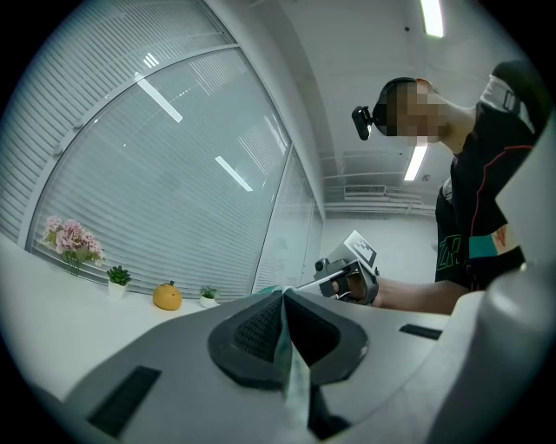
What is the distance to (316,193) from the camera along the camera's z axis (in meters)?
2.300

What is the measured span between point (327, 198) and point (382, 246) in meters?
1.703

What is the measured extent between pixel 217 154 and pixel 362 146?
99.10 inches

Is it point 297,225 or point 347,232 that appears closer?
point 297,225

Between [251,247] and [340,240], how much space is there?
2.543 meters

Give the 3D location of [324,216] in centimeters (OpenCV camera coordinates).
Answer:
(109.8, -16.7, 305.6)

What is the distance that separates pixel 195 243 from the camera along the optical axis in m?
0.503

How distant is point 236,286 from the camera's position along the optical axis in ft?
2.380

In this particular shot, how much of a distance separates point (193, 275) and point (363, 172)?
3.248m

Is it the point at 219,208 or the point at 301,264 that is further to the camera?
the point at 301,264

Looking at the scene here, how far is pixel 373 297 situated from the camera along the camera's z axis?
143 mm

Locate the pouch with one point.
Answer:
(295, 381)

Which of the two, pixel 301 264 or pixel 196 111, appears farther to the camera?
pixel 301 264

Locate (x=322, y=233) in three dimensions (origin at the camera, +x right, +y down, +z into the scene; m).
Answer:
(1.049, 0.250, 3.041)

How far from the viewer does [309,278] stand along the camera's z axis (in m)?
2.141

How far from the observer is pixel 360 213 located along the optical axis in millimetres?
2944

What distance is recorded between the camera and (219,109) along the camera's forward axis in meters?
0.537

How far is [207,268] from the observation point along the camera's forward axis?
1.818 ft
